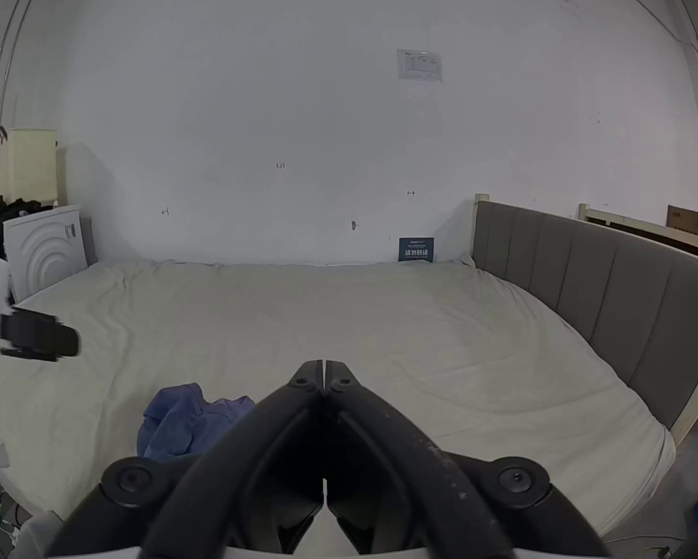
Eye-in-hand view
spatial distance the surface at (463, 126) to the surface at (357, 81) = 55.9 centimetres
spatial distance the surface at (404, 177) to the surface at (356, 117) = 35.8 centimetres
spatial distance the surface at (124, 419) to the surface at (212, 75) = 142.4 centimetres
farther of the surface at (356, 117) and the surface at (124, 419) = the surface at (356, 117)
